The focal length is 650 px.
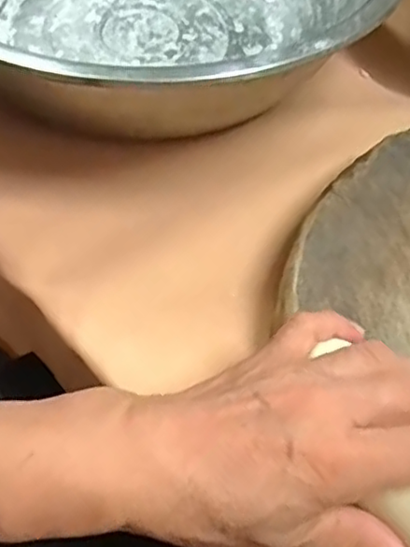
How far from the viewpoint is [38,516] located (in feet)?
0.764

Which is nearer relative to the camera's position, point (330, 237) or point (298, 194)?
point (330, 237)

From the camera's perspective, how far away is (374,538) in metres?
0.244

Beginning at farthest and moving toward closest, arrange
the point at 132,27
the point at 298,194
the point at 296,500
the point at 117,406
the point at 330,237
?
1. the point at 132,27
2. the point at 298,194
3. the point at 330,237
4. the point at 117,406
5. the point at 296,500

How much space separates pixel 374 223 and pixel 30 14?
0.318 m

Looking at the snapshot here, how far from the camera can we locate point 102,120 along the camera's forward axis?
0.362m

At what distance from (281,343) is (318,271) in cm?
6.2

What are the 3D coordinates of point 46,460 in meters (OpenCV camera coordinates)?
(-0.057, 0.066, 0.233)

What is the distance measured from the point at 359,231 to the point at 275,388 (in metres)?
0.129

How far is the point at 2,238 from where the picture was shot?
1.216ft

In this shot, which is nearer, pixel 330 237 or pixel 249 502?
pixel 249 502

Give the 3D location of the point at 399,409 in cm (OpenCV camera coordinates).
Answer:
(7.1, 5.0, 24.9)

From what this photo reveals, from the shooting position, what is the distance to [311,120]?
44.0 cm

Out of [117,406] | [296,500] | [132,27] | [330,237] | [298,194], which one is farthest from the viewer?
[132,27]

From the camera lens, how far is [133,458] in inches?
9.25

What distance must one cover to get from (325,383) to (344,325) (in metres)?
0.050

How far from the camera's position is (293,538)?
237 mm

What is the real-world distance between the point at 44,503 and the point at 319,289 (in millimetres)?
165

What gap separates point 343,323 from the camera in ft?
0.971

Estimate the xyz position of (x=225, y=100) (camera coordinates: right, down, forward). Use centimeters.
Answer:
(1.2, -9.8, 36.2)

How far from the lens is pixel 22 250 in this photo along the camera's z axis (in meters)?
0.369

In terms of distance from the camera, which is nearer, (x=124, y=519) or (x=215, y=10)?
(x=124, y=519)
